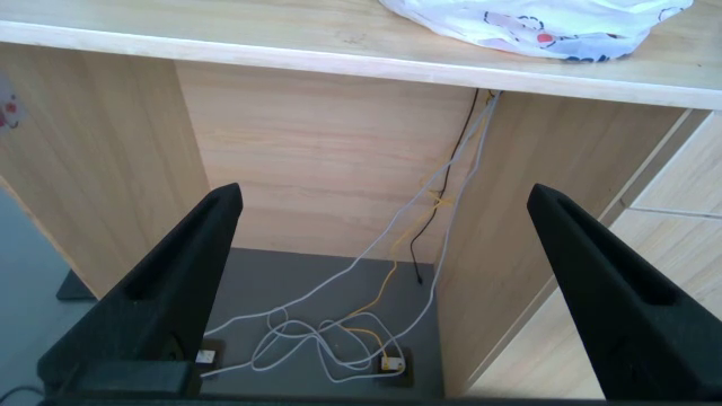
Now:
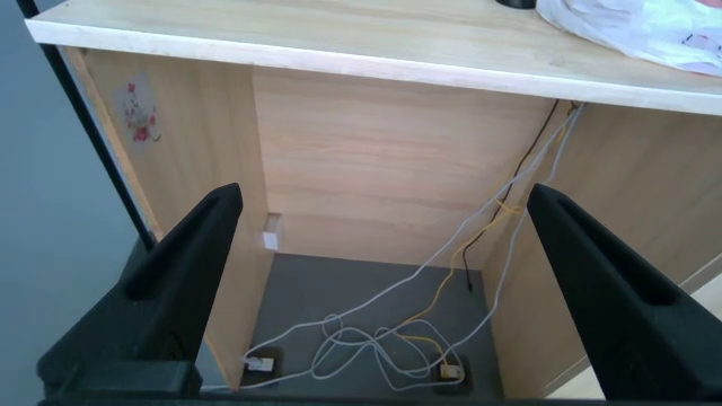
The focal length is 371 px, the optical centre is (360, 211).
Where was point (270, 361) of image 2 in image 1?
[211, 353]
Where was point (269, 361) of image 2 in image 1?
[210, 353]
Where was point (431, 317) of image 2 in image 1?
[376, 310]
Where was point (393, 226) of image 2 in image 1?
[338, 219]
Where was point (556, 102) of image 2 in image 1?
[477, 91]
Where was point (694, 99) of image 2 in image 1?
[471, 72]
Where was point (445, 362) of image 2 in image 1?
[384, 354]
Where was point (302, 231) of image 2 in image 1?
[251, 225]
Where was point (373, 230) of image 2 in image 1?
[320, 223]
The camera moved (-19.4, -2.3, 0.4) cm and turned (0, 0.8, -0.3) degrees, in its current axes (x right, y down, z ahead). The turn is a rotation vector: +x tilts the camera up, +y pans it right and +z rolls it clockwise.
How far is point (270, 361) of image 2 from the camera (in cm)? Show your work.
Same point in image 1: (211, 353)
Lens distortion: small
Corrected for the turn = (211, 353) rotated by (0, -0.8, 0.3) degrees = (204, 353)
Parallax in x = 204 − 270 = -66 px
Pixels from centre = 204 − 360 = -156 px
Depth = (focal length × move right − pixels from centre × move ahead) / parallax = (371 × (-19.4) − (-156) × 0.4) / (-66) = (-7197.4 − (-62.4)) / (-66) = -7135 / (-66) = 108.1 cm
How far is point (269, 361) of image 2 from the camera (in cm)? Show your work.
Same point in image 1: (210, 353)
Lens distortion: small
Corrected for the turn = (210, 353) rotated by (0, -0.8, 0.3) degrees = (203, 353)
Parallax in x = 203 − 269 = -66 px
Pixels from centre = 203 − 360 = -157 px
Depth = (focal length × move right − pixels from centre × move ahead) / parallax = (371 × (-19.4) − (-157) × 0.4) / (-66) = (-7197.4 − (-62.8)) / (-66) = -7134.6 / (-66) = 108.1 cm
